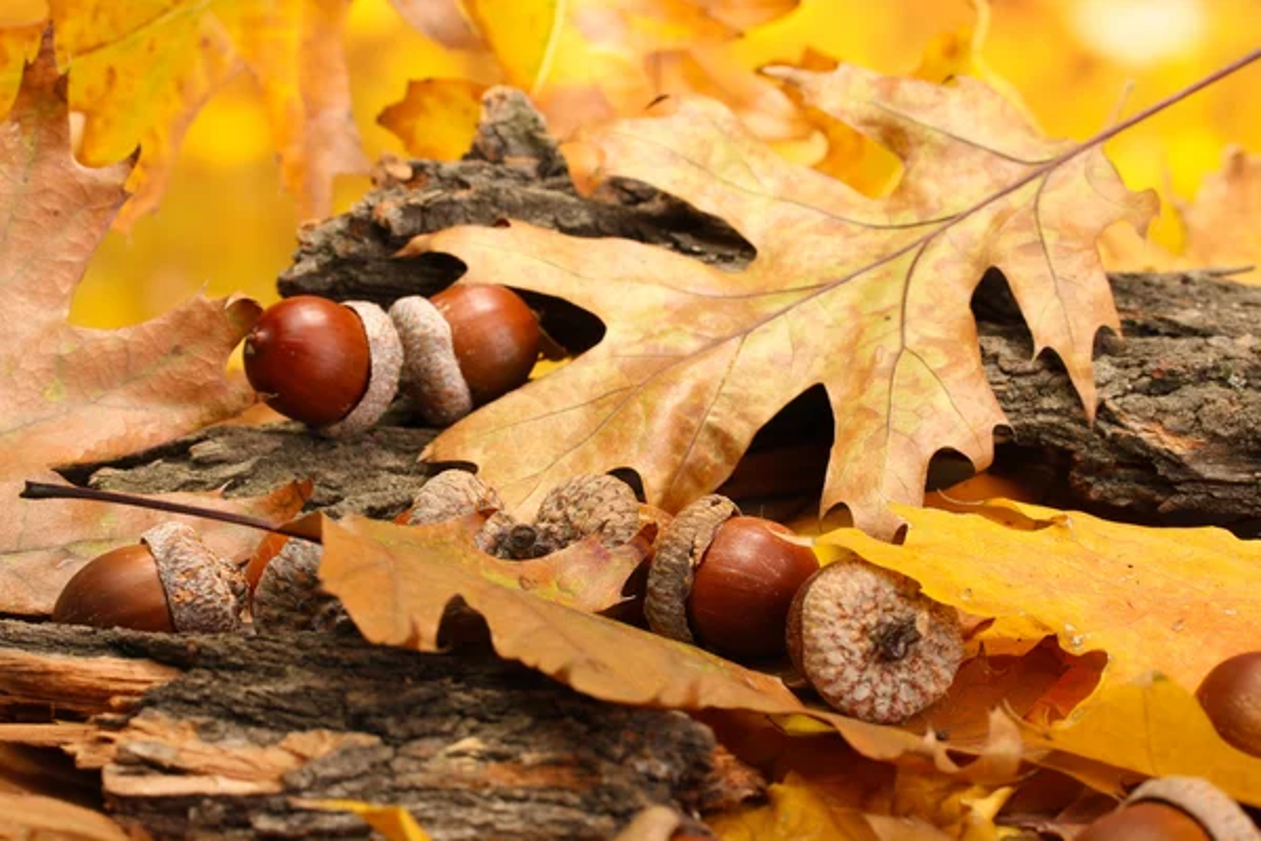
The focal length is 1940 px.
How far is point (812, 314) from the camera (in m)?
0.256
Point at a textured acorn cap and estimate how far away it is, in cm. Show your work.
Pixel: (873, 642)
Edges: (797, 596), (948, 686)
Apparent span = sqrt((948 - 797)^2 + (686 - 596)^2) = 176 px
Actual span: about 1.9 cm
Distance from the camera = focal length * actual span / apparent span = 1940 * 1.9 / 176 = 20.9 cm
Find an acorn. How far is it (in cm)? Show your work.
Pixel: (156, 587)
Edges: (61, 591), (246, 585)
Apparent span = sqrt((246 - 61)^2 + (591 - 585)^2) = 185 px
Actual span: about 2.1 cm
Distance from the camera = focal length * actual span / apparent span = 1940 * 2.1 / 185 = 22.0 cm
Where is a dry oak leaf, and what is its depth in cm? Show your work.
Pixel: (801, 299)
Edges: (429, 450), (1154, 198)
Apparent span = sqrt((1154 - 429)^2 + (450 - 198)^2) = 768 px
Actual span: about 10.2 cm
Distance from the camera = focal length * actual span / apparent span = 1940 * 10.2 / 768 = 25.8 cm
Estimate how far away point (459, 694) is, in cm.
19.5
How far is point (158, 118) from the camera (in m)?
0.315
